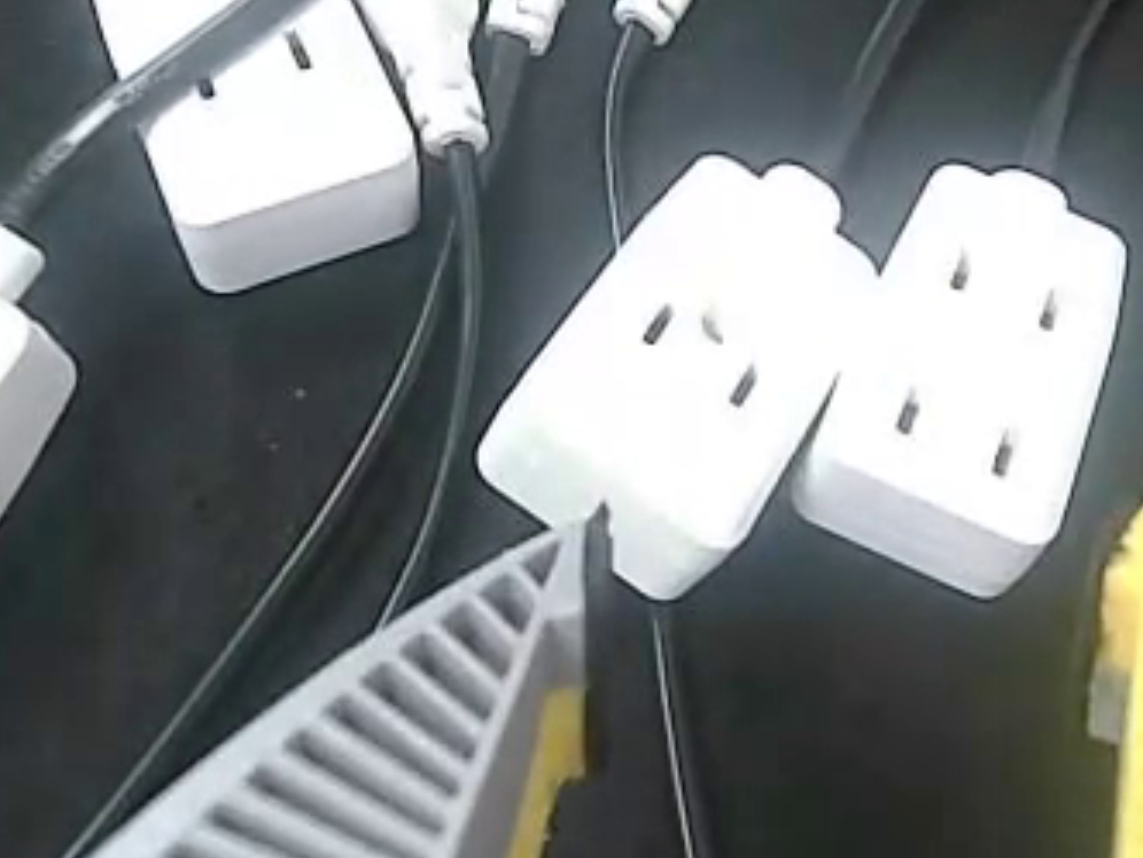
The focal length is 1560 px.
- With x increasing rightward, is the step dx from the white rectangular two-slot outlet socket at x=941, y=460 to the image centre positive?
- no
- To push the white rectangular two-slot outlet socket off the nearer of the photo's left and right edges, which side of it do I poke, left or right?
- left
